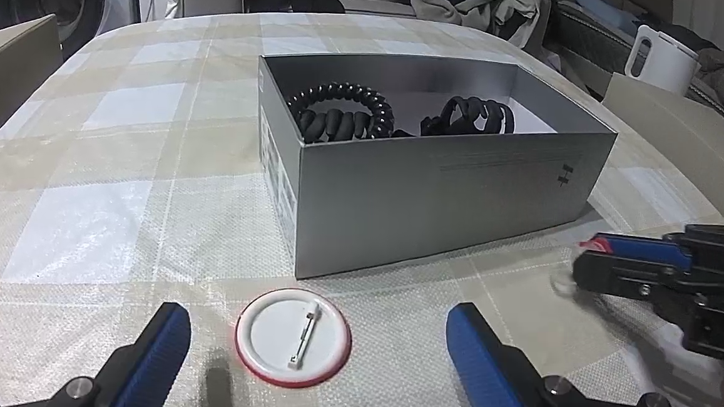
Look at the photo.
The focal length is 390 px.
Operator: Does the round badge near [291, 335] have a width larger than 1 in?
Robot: Yes.
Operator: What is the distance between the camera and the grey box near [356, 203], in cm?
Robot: I'd estimate 14.0 cm.
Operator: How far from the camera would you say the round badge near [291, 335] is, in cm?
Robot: Roughly 13.7 cm from the viewpoint.
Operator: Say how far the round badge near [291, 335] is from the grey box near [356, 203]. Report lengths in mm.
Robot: About 55 mm apart.
